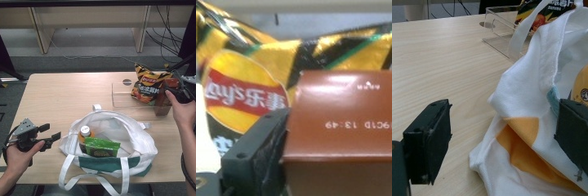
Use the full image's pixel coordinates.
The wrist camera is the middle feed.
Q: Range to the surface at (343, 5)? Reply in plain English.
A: From where the picture was taken, the surface at (343, 5) is about 145.9 cm away.
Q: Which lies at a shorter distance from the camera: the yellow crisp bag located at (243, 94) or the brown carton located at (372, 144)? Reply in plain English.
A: Comparing the yellow crisp bag located at (243, 94) and the brown carton located at (372, 144), the smaller distance from the camera belongs to the brown carton.
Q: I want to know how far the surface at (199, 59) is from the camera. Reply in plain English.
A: From the lens, the surface at (199, 59) is about 19.2 cm away.
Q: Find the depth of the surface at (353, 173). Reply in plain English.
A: The depth at the surface at (353, 173) is 7.2 cm.
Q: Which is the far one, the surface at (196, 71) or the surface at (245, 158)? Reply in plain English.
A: Comparing the surface at (196, 71) with the surface at (245, 158), the object at greater depth is the surface at (196, 71).
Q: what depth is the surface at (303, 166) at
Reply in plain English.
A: Relative to the camera, the surface at (303, 166) sits at a depth of 6.6 cm.
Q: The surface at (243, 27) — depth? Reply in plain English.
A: Seen from the camera, the surface at (243, 27) lies at a depth of 18.9 cm.
